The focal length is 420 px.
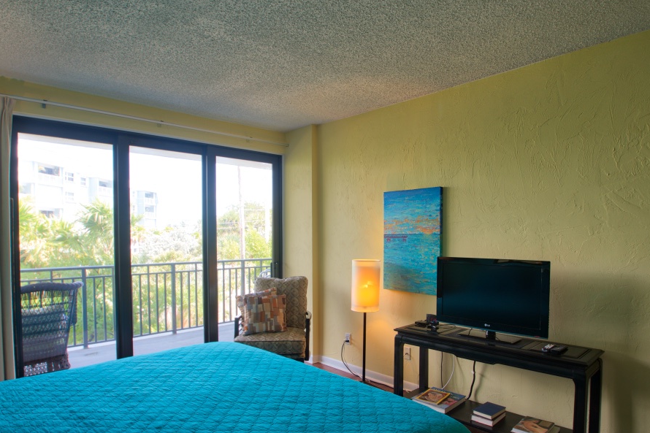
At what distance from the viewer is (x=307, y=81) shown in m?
3.28

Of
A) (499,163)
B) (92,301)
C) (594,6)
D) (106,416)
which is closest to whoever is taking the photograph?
(106,416)

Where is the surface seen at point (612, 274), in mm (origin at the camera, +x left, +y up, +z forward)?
(-1775, -363, 2573)

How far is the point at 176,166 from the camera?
4.33 m

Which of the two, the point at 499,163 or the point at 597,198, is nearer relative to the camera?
the point at 597,198

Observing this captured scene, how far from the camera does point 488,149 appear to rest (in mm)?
3210

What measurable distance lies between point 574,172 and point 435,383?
195 centimetres

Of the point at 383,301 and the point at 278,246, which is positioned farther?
the point at 278,246

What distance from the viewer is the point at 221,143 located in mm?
4440

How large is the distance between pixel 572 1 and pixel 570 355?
1924 mm

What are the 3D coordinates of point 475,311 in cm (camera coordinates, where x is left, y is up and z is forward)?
(-106, -67, 293)

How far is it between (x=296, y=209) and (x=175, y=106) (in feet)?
5.24

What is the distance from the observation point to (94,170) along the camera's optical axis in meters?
3.84

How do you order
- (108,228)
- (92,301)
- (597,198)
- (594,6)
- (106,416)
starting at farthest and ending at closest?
1. (92,301)
2. (108,228)
3. (597,198)
4. (594,6)
5. (106,416)

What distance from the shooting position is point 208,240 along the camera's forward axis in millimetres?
4309

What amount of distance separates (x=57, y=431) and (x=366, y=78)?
2800mm

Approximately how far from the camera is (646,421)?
2399 millimetres

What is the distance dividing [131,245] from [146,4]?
2.31 metres

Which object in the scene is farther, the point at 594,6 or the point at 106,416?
the point at 594,6

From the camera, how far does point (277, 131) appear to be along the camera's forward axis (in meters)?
4.87

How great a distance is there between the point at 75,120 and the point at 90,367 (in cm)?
219

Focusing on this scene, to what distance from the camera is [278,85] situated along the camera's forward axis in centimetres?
337

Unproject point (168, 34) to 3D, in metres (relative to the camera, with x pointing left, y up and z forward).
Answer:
(0.90, 1.04, 2.53)
